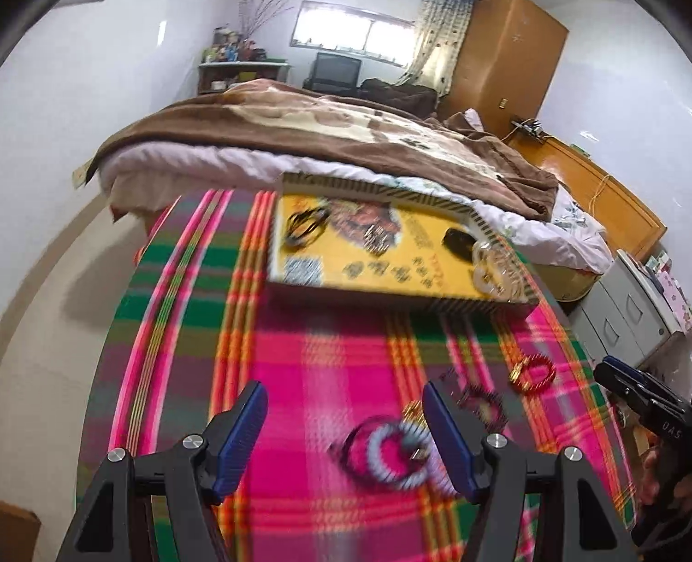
Point <544, 143> has a depth from the camera of 151.4 cm.
Subtracting the depth of point <141, 419> from that of point <234, 331> gives 7.6 cm.
The photo places point <233, 251> at a depth of 28.8 cm.
The camera is separated from point <419, 525> by 13.3 cm.
Looking through the camera, point <405, 114> is about 173.8 cm away.
Point <220, 436> is at a depth of 7.4 cm.
